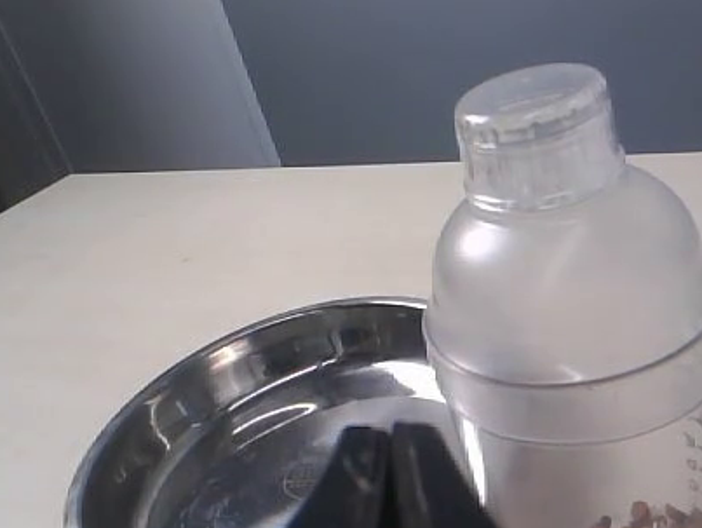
range to the dish at pixel column 218, row 467: 14.6 inches
shallower of point column 23, row 318 and point column 662, row 277: point column 662, row 277
farther one between point column 230, row 154 and point column 75, row 297: point column 230, row 154
the worktop at pixel column 105, row 260 camera range: 26.3 inches
3D distance between the worktop at pixel column 105, row 260 and point column 53, row 46: 34.8 inches
